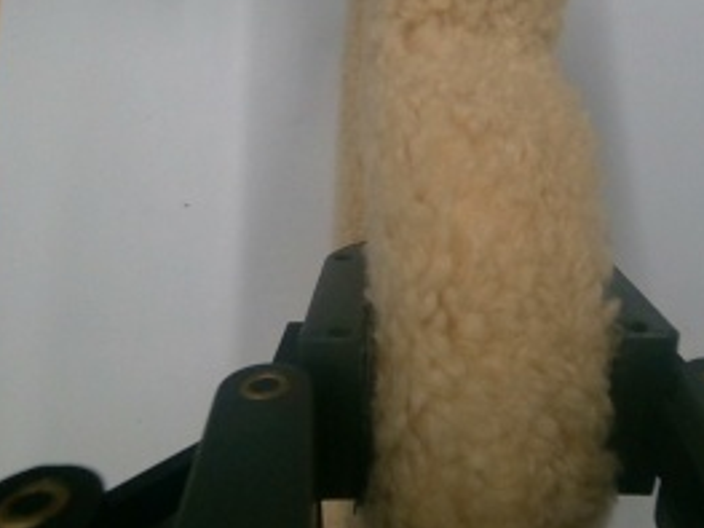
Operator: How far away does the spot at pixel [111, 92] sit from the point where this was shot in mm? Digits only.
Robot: 221
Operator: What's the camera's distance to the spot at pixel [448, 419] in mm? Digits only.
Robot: 74
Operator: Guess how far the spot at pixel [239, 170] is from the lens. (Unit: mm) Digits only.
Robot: 211
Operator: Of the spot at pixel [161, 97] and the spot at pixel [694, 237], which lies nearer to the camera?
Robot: spot at pixel [694, 237]
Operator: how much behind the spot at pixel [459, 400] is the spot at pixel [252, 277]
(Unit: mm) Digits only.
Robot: 129
